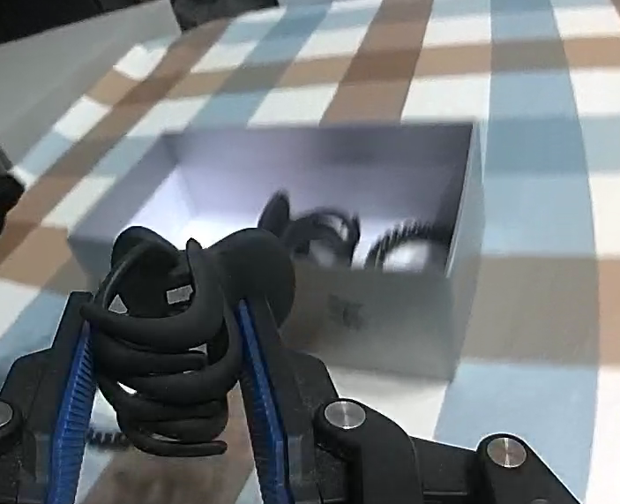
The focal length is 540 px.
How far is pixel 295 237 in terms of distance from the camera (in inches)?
10.08

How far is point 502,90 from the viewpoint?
0.367 metres

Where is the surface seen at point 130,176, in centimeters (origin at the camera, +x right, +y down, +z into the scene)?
(-9.7, -4.0, 28.4)

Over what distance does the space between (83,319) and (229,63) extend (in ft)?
1.594

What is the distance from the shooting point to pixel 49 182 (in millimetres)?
440

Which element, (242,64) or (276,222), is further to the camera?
(242,64)

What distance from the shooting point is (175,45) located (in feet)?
2.075

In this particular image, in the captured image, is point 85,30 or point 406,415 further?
point 85,30

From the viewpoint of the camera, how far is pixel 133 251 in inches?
4.69

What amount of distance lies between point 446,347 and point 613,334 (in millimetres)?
80

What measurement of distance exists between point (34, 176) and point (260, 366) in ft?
1.442

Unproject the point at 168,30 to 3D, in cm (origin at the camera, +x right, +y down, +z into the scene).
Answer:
(-18.6, -30.1, 67.8)

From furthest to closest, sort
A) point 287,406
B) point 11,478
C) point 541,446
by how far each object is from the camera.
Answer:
point 541,446 → point 287,406 → point 11,478

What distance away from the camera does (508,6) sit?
0.474 m

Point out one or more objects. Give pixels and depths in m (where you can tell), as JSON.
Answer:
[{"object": "box", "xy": [465, 211], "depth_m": 0.198}, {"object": "knotted black hair tie", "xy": [169, 343]}]

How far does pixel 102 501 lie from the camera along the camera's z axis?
202 millimetres

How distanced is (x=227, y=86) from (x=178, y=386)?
442 millimetres

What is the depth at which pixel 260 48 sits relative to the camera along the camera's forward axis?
552 mm
